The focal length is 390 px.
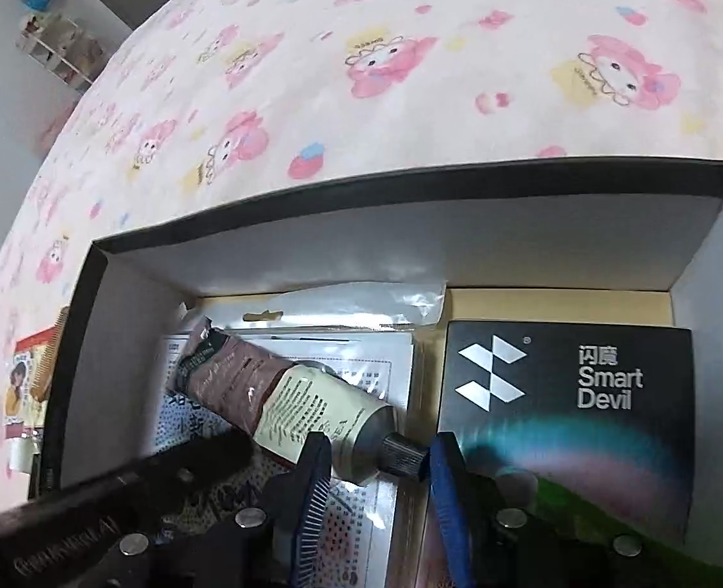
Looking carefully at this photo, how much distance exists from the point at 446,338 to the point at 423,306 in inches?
0.90

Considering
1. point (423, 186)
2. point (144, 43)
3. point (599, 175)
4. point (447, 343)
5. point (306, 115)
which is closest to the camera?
point (599, 175)

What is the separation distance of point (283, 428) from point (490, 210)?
106mm

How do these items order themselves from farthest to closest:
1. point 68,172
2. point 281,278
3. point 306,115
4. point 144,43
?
1. point 144,43
2. point 68,172
3. point 306,115
4. point 281,278

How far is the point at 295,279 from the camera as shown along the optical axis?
0.192 metres

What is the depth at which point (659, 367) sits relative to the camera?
112mm

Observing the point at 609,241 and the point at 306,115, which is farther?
the point at 306,115

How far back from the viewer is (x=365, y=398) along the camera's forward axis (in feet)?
0.455

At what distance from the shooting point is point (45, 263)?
47.2cm

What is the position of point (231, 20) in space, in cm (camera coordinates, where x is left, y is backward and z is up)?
(20.7, -49.1, 43.8)

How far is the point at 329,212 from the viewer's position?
0.443 feet

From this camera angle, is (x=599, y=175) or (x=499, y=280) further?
(x=499, y=280)

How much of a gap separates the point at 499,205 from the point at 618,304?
81 millimetres

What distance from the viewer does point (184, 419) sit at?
0.647 feet

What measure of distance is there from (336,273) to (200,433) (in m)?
0.111

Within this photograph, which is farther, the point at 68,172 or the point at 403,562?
the point at 68,172

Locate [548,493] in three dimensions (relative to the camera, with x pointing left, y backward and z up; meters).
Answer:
(-0.064, -0.111, -0.067)

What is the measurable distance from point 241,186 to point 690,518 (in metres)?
0.338

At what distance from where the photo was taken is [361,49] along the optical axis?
12.13 inches

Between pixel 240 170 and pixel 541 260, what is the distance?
250 mm

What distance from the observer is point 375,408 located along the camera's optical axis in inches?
5.25

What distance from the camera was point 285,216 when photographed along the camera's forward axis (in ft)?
0.462

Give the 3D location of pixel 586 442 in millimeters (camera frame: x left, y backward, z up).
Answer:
(-78, -114, -50)
